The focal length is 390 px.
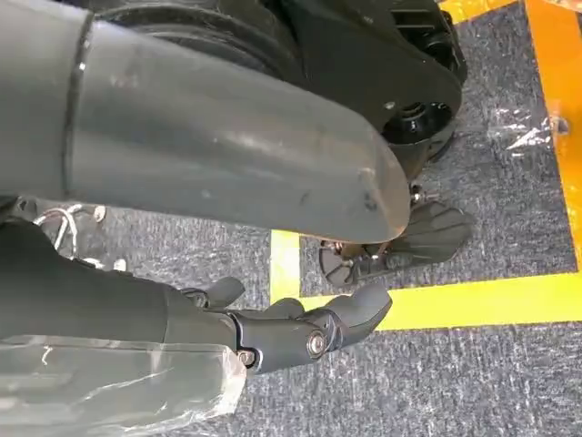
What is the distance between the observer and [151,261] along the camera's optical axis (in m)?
0.914

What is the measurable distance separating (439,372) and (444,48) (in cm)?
45.9

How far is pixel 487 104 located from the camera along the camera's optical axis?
640mm

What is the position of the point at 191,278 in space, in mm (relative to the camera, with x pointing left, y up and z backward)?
(214, -128, -838)

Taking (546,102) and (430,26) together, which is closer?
(430,26)

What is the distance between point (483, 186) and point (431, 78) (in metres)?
0.425

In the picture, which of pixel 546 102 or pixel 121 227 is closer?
pixel 546 102

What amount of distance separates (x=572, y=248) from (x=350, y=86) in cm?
46.4

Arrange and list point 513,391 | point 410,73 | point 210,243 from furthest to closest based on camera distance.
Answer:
1. point 210,243
2. point 513,391
3. point 410,73

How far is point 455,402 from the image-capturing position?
53.2 cm

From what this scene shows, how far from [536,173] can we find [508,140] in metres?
0.068

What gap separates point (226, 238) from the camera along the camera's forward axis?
83.1 cm

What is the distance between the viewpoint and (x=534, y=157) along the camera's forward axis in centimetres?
58.1

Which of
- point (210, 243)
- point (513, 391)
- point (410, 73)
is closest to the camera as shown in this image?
point (410, 73)

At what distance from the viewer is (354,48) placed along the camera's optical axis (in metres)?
0.202

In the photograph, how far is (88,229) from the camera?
1.068 meters

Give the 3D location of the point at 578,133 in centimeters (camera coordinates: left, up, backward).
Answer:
(-40.9, 12.1, -56.2)

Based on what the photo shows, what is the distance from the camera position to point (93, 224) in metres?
1.068

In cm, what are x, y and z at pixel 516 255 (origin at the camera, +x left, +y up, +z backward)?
(-31.5, -5.2, -55.2)

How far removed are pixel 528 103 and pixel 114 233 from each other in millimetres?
947

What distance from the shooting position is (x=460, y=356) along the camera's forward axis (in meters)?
0.549

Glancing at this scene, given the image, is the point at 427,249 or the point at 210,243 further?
the point at 210,243

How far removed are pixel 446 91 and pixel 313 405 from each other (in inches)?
21.02
